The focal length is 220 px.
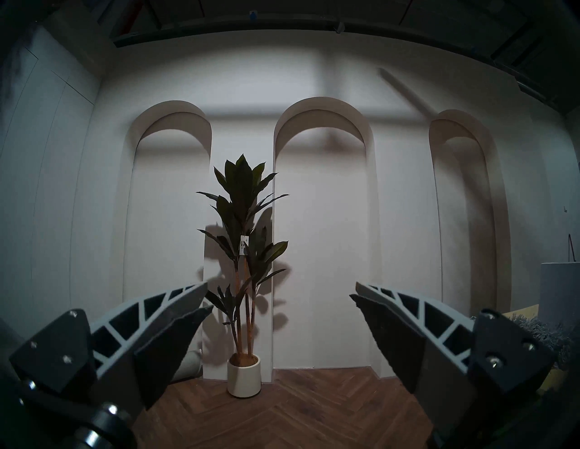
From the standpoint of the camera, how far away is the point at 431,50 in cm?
183.3

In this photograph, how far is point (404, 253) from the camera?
158.7 cm

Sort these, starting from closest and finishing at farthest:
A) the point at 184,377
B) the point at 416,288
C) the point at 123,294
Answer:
the point at 184,377
the point at 416,288
the point at 123,294

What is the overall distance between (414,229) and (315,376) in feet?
4.35

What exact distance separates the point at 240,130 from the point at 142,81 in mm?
1103

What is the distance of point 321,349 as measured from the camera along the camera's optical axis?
1.67 metres

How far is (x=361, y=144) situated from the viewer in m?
1.88

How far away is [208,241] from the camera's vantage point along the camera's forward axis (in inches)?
62.38

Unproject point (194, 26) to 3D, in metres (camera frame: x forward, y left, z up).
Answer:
(1.792, 0.886, 1.910)

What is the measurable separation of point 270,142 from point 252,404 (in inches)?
70.26

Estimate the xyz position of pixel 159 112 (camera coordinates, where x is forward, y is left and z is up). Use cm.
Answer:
(182.2, 112.9, 99.1)

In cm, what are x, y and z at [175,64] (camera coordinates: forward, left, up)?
(176.9, 99.9, 144.0)

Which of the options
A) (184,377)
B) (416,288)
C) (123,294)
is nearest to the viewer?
(184,377)

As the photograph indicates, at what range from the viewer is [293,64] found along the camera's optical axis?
1777mm

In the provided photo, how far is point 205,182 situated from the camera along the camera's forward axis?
5.949ft

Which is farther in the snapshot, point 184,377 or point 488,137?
point 488,137

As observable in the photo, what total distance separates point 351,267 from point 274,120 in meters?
1.33

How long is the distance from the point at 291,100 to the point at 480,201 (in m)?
1.97

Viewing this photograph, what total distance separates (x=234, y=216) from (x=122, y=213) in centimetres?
109.9

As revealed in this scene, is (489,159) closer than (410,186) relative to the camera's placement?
No

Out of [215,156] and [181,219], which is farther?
[181,219]

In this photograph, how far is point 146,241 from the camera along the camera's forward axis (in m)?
1.75

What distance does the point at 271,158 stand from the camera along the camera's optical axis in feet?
5.46
